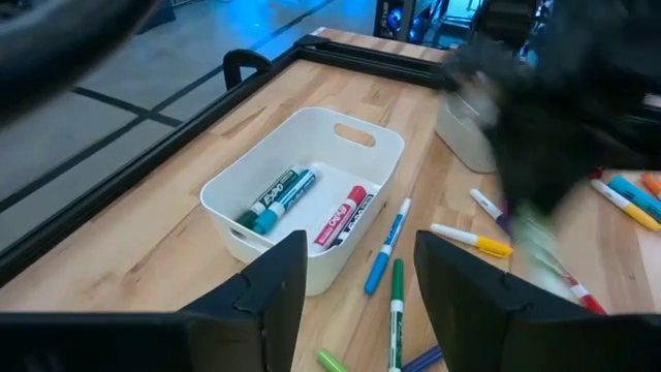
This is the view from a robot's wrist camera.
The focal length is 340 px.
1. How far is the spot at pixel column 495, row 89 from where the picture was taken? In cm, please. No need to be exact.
21
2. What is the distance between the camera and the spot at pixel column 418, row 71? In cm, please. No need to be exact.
65
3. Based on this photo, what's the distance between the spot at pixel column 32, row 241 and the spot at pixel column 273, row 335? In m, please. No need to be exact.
0.41
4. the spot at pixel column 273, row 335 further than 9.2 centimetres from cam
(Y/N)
N
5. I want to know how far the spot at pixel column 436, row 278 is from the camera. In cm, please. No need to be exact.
9
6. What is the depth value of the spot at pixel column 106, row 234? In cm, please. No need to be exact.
37
